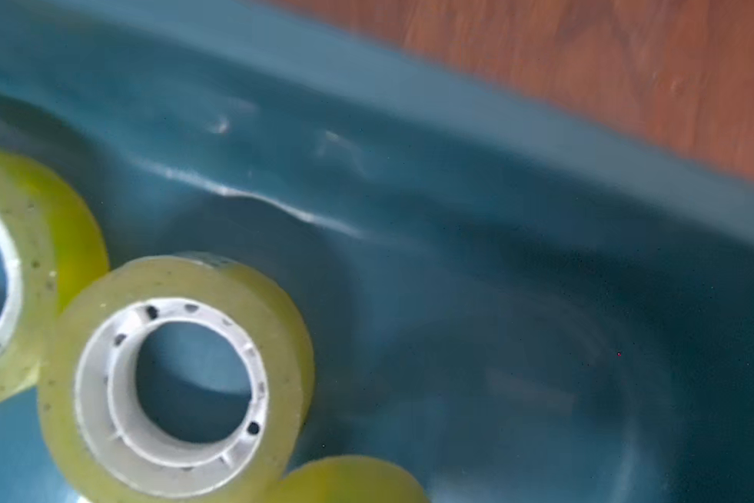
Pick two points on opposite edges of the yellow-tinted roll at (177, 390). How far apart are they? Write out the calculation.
Actual size ~ 4.6 cm
Endpoints: (51, 349), (299, 431)
Apparent size = sqrt((299 - 51)**2 + (431 - 349)**2) = 261 px
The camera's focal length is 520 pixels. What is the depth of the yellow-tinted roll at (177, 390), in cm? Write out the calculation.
Depth = focal length * actual size / apparent size = 520 * 4.6 / 261 = 9.2 cm
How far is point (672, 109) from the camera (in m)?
0.123
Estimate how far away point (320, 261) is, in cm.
11.2
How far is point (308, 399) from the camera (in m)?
0.105
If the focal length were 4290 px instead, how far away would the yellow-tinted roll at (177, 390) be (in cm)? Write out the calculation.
Depth = focal length * actual size / apparent size = 4290 * 4.6 / 261 = 75.6 cm
